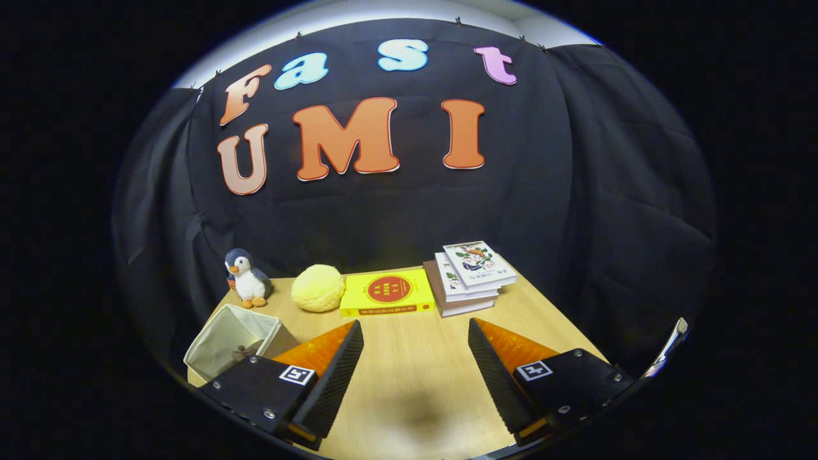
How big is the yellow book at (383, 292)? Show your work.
Real size ≈ 25.3 cm
Edges: (343, 296), (431, 289)
Apparent size = √((431 − 343)² + (296 − 289)²) = 88 px
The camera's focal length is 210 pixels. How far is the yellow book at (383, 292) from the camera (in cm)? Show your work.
Distance from the camera = focal length × real size / apparent size = 210 × 25.3 / 88 = 60.4 cm
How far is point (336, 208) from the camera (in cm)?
70.9
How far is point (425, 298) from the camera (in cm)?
54.8
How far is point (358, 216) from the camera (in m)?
0.732
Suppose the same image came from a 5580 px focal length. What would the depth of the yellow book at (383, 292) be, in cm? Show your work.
Distance from the camera = focal length × real size / apparent size = 5580 × 25.3 / 88 = 1604.2 cm
